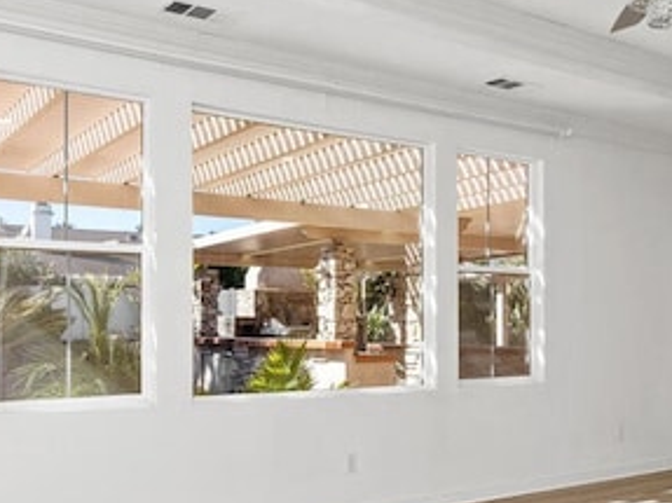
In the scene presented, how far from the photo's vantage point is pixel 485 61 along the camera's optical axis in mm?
5145

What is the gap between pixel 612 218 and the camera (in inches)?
268

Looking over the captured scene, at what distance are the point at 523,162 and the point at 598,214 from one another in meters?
0.82

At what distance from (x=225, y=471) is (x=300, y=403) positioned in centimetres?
63

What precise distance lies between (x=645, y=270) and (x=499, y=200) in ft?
5.26

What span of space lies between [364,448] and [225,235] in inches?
62.0

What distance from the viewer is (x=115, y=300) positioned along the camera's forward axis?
14.2ft

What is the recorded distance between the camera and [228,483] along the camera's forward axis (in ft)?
14.8

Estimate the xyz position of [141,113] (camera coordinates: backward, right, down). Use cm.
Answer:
(-450, -104, -73)

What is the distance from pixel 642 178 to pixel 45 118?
15.9ft

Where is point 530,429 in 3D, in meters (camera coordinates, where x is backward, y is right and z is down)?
(-6.05, 1.39, 1.29)

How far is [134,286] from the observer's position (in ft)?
14.5

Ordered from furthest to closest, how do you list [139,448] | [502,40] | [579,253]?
[579,253], [502,40], [139,448]

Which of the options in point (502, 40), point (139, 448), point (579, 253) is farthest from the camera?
point (579, 253)

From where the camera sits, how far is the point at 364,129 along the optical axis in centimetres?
541

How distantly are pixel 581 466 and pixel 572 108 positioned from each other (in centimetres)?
264

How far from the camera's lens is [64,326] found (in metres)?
4.14

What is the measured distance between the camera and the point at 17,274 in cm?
402

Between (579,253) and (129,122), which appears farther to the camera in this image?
(579,253)

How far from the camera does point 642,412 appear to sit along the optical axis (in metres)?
6.87

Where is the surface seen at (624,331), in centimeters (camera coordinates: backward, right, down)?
(-679, 226, 65)

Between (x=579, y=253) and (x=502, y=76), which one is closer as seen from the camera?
(x=502, y=76)
